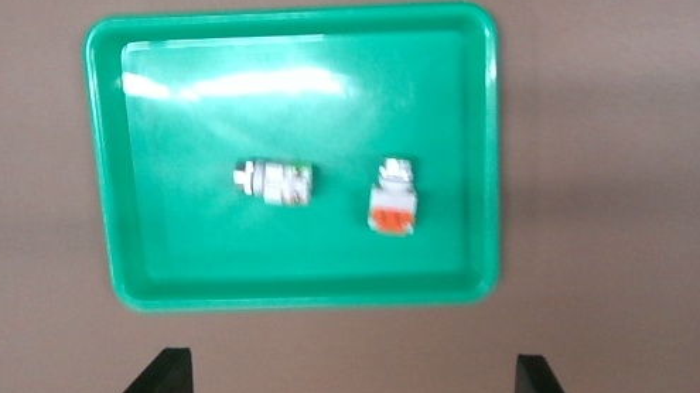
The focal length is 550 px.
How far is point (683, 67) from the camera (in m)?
0.466
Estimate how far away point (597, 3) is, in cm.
45.8
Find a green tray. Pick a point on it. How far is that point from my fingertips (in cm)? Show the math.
Where the fingertips would meet: at (354, 385), depth: about 16.4 cm
Green tray: at (338, 88), depth: about 46.9 cm
Ahead = object depth - fingertip depth = 46.9 - 16.4 = 30.5 cm
Right of the fingertips: about -3.3 cm
Down from the fingertips: about -13.9 cm
Total distance = sqrt(ahead^2 + right^2 + down^2) = sqrt(30.5^2 + (-3.3)^2 + (-13.9)^2) = 33.7 cm
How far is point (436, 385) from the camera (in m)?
0.515
